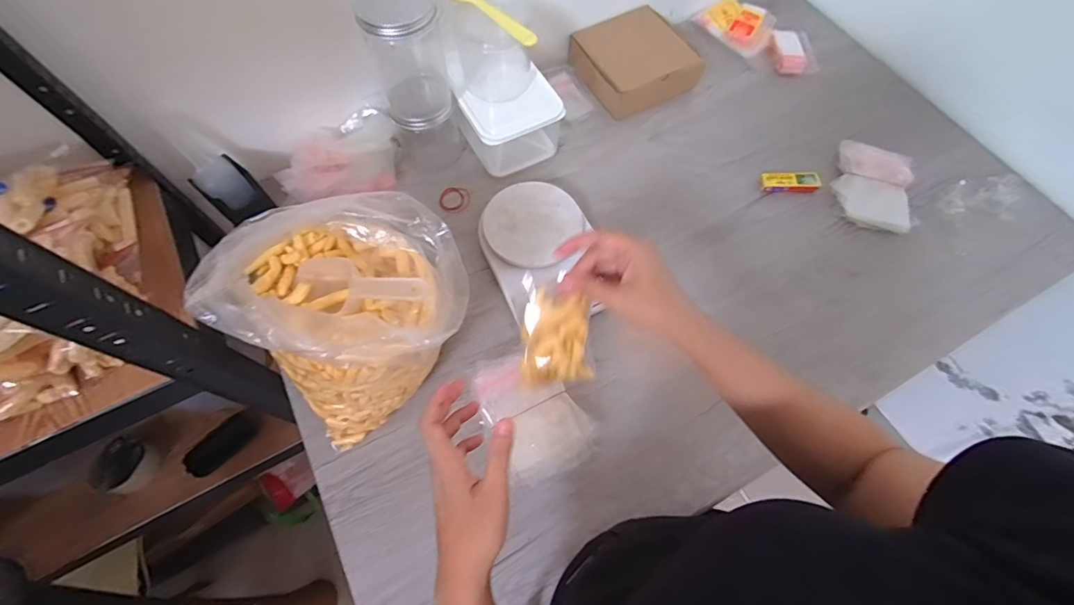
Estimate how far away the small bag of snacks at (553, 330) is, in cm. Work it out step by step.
Opposite edges: (543, 286), (543, 387)
True size ~ 8.9 cm
Size in pixels = 387 - 286 = 101 px
Focal length ~ 460 px
Depth = focal length * true size / size in pixels = 460 * 8.9 / 101 = 40.5 cm
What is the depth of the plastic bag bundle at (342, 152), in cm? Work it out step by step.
Opposite edges: (274, 175), (395, 157)
True size ~ 17.8 cm
Size in pixels = sqrt((395 - 274)**2 + (175 - 157)**2) = 122 px
Depth = focal length * true size / size in pixels = 460 * 17.8 / 122 = 67.1 cm
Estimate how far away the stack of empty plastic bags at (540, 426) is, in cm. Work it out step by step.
Opposite edges: (496, 359), (566, 470)
True size ~ 15.4 cm
Size in pixels = sqrt((566 - 496)**2 + (470 - 359)**2) = 131 px
Depth = focal length * true size / size in pixels = 460 * 15.4 / 131 = 54.1 cm
